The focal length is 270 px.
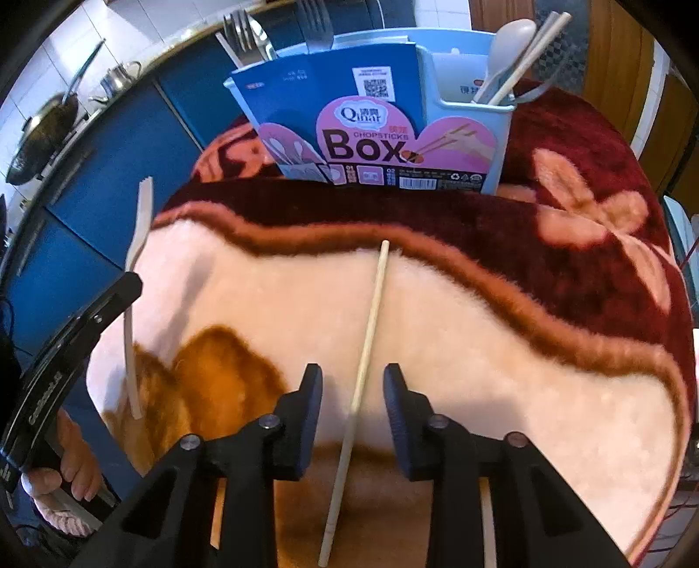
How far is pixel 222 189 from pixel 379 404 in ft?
0.82

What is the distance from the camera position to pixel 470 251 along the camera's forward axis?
146mm

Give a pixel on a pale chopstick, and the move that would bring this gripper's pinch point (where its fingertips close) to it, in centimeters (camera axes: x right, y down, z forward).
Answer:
(371, 315), offset (1.0, -3.0, 1.3)

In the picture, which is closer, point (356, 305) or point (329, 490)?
point (329, 490)

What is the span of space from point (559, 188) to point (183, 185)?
0.44 meters

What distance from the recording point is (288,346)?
0.15 meters

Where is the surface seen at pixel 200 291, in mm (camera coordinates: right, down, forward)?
(-117, -10, 187)

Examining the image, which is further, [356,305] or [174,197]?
[174,197]

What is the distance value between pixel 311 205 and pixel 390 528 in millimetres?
212

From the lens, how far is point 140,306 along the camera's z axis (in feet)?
0.68

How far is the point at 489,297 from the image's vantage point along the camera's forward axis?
0.13 metres

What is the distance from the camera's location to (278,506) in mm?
112

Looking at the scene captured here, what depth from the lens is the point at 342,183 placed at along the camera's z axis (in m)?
0.19

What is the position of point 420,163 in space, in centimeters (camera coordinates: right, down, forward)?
(4.6, -9.2, 15.4)

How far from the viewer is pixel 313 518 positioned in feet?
0.35

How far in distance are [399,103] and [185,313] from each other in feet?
0.68

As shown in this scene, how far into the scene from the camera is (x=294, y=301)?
160 millimetres

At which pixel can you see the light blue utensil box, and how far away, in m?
(380, 131), 0.136 m

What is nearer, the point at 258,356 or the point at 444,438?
the point at 444,438
